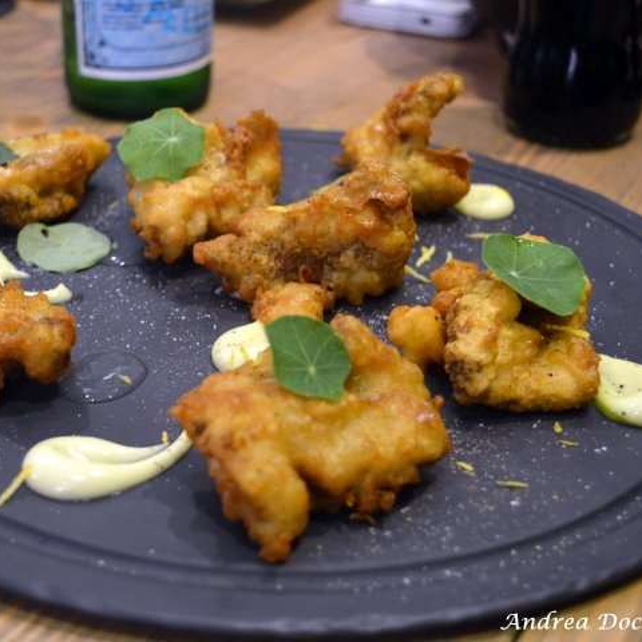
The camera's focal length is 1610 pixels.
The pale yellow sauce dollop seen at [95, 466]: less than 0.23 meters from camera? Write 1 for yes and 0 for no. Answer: 0
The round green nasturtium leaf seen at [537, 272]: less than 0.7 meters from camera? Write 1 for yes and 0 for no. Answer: 1
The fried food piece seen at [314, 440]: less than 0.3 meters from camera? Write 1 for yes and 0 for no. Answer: 0
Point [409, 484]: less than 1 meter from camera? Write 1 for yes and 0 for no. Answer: 1
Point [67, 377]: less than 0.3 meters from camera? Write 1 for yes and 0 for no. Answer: 0
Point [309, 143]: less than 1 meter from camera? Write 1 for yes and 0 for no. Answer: 1
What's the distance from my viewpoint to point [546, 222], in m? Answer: 0.611
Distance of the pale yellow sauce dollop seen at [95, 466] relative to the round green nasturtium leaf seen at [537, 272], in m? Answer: 0.154
